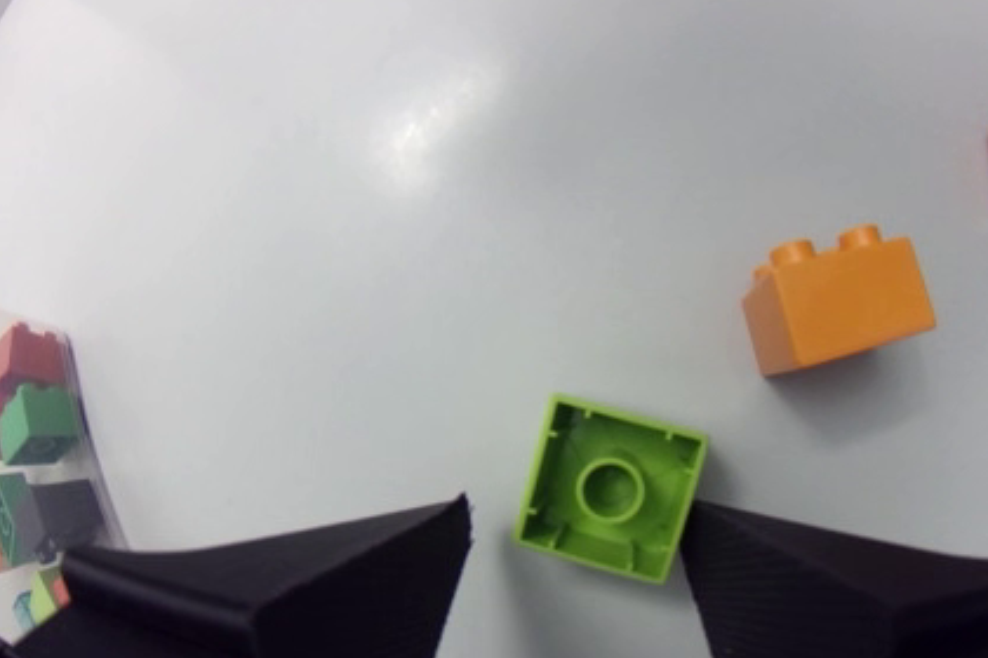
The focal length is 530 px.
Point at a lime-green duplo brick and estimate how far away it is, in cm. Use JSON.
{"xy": [619, 461], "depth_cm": 10.1}
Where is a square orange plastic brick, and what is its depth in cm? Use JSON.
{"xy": [838, 301], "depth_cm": 8.9}
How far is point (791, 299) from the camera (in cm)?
9.0
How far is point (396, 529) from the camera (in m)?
0.075
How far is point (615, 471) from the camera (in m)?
0.105
